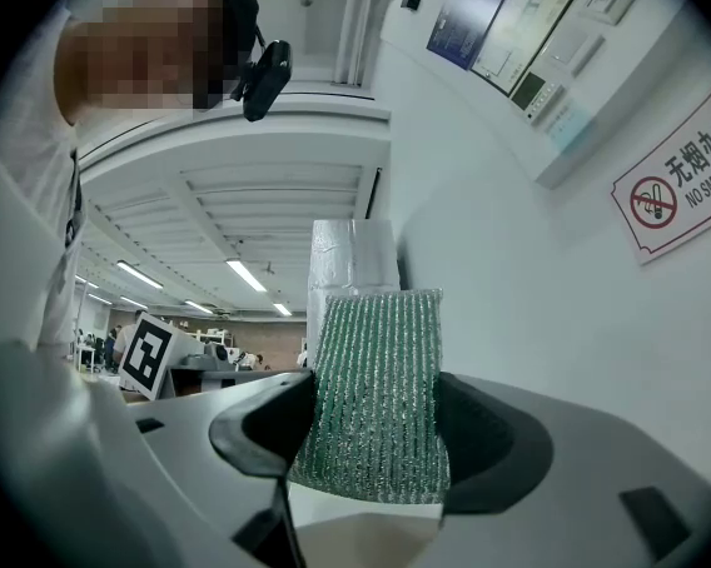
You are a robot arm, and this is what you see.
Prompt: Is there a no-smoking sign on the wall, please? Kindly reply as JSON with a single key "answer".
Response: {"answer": "yes"}

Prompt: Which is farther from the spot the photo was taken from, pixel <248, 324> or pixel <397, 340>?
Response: Pixel <248, 324> is the farther one.

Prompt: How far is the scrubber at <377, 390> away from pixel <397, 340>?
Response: That's roughly 0.03 meters.

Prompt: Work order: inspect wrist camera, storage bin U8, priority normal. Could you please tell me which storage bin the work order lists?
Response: The work order lists storage bin U8.

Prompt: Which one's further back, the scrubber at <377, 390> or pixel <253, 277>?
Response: Pixel <253, 277> sits farther back.

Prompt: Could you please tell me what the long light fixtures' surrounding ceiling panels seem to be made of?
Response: Corrugated metal, apparently

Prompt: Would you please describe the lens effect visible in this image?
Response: Wide-angle fisheye distortion with dark corners

